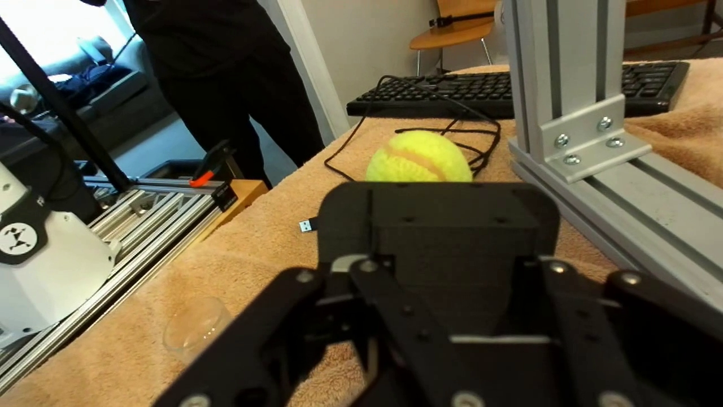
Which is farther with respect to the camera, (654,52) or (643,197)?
(654,52)

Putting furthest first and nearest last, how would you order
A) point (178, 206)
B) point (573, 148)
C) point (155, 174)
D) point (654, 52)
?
point (654, 52) → point (155, 174) → point (178, 206) → point (573, 148)

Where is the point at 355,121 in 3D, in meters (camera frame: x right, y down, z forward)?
(-0.052, -0.448, 2.228)

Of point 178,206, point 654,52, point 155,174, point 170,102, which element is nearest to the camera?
point 178,206

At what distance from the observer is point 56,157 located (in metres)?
0.679

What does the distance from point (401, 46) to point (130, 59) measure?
11.928ft

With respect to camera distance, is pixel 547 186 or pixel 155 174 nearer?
pixel 547 186

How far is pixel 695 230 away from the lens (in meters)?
0.277

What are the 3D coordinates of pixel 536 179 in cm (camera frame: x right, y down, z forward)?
(16.6, -2.5, 40.0)

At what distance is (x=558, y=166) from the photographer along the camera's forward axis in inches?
14.16

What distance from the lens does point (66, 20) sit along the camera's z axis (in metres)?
4.150

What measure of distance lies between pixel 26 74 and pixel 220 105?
68.8 cm

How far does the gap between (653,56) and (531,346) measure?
2.520 m

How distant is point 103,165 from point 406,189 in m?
0.816

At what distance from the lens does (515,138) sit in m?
0.426

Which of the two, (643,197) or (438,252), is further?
(643,197)

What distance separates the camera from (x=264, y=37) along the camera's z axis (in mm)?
1317

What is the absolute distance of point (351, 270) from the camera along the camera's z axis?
0.125m

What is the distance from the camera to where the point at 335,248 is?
16.4 cm

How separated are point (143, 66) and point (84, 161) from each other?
452.2 cm

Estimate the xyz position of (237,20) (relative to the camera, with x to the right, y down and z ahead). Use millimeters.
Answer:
(-384, -559, 1252)

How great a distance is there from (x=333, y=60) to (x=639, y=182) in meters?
1.906

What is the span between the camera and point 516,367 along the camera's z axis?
8.9 centimetres
